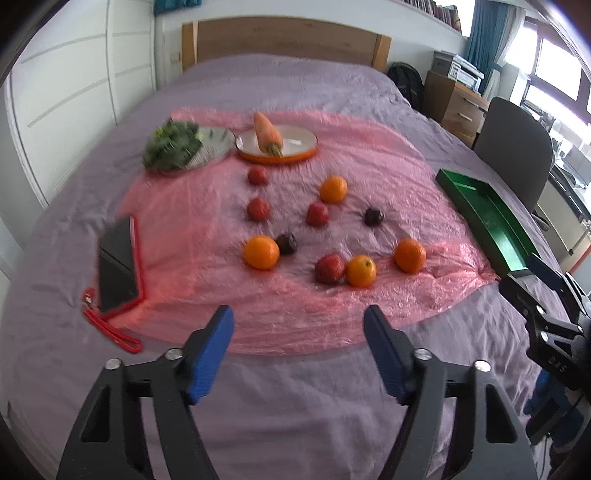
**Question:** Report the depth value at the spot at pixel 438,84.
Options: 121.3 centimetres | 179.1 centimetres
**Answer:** 121.3 centimetres

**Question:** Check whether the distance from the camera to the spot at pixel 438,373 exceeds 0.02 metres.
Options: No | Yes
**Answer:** Yes

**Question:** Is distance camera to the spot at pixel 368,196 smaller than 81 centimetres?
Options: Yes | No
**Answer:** Yes

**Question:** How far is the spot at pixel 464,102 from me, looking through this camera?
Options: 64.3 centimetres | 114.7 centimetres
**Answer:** 114.7 centimetres

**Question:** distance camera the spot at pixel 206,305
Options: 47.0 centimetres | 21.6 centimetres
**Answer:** 21.6 centimetres

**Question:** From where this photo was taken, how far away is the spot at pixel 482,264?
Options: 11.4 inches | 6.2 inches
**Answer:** 11.4 inches

